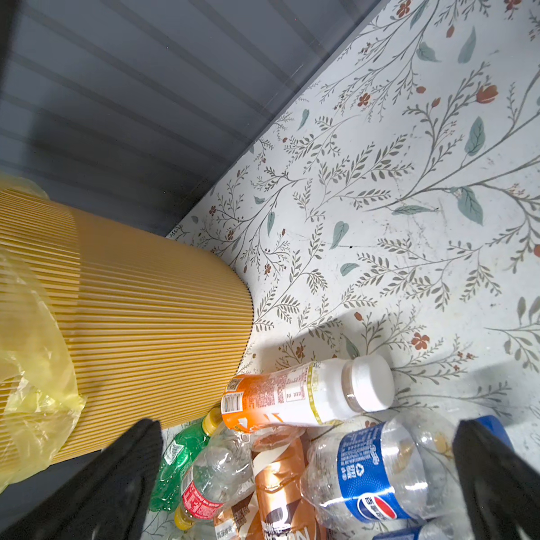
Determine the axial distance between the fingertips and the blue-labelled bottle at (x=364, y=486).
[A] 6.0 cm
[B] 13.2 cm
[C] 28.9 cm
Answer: A
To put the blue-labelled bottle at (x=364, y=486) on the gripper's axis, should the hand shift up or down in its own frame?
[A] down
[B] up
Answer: A
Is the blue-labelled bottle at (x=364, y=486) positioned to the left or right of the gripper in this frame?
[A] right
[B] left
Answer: A
